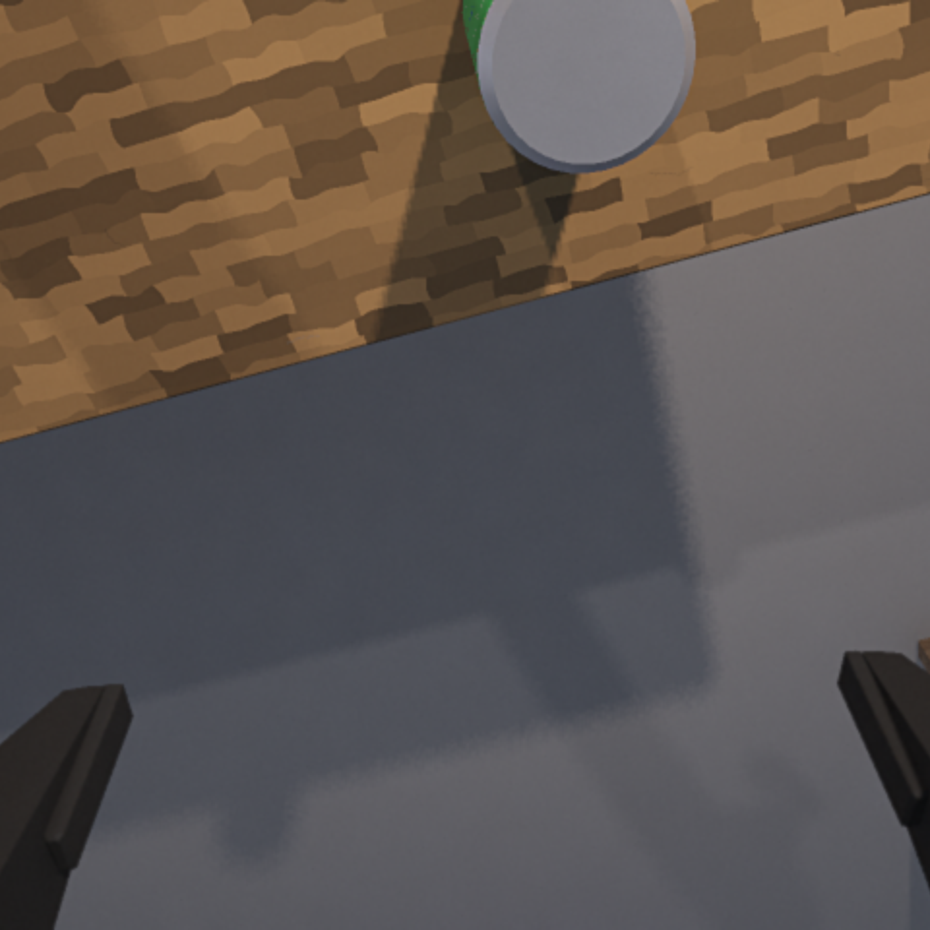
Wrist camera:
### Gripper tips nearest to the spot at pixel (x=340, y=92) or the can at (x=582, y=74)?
The can at (x=582, y=74).

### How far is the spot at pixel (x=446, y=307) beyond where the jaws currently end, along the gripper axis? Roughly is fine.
34 centimetres.

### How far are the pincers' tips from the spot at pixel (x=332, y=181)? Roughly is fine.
35 centimetres.

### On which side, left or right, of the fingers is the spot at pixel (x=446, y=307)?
Left.

